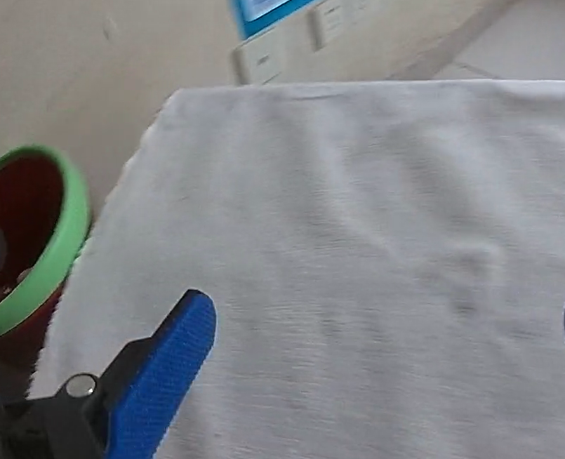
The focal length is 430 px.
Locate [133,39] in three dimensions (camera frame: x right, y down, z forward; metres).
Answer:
(-0.214, -0.242, 0.522)

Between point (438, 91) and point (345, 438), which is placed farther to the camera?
point (438, 91)

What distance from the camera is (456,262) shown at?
0.282 meters

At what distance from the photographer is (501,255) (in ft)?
0.899

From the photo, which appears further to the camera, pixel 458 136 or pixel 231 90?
pixel 231 90

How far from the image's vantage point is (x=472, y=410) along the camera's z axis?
22.3 centimetres

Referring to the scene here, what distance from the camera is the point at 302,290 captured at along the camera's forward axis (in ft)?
0.992

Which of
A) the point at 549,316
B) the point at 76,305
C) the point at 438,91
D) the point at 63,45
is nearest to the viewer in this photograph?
the point at 549,316

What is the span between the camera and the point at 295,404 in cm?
25.6

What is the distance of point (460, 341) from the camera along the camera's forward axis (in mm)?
250

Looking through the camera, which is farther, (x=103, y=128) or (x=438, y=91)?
(x=103, y=128)

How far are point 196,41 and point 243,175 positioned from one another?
1.064 ft

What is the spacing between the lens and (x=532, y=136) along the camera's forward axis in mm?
325

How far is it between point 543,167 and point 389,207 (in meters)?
0.135

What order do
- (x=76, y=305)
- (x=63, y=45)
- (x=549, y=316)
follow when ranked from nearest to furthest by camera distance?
(x=549, y=316), (x=76, y=305), (x=63, y=45)

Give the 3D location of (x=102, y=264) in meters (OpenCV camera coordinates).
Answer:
(-0.161, 0.034, 0.359)

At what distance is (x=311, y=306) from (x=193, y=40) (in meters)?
0.464

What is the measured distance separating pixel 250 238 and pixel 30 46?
0.375m

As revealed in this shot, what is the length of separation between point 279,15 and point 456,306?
58.3 centimetres

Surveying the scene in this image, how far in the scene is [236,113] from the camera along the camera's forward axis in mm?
437

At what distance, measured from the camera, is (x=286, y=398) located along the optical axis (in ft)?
0.853

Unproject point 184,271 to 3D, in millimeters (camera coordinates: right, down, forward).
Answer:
(-79, 34, 336)

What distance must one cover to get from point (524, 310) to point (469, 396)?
0.069 meters
